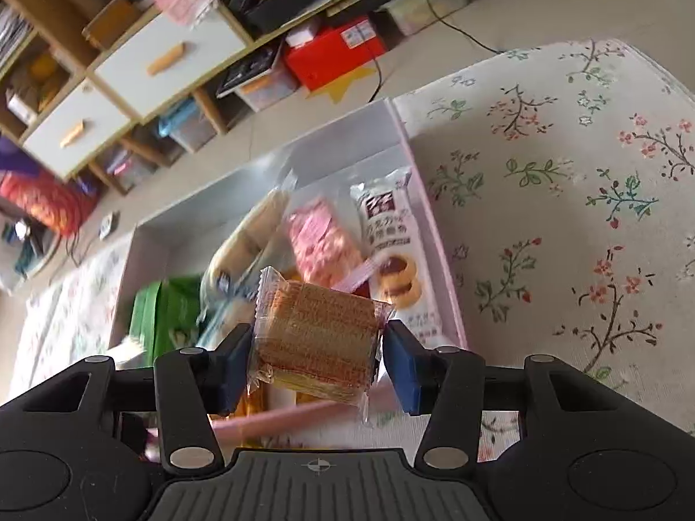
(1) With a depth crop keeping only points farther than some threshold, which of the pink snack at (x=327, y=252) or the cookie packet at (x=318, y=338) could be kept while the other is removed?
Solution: The pink snack.
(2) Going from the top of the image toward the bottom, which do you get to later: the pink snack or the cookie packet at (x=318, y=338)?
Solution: The cookie packet.
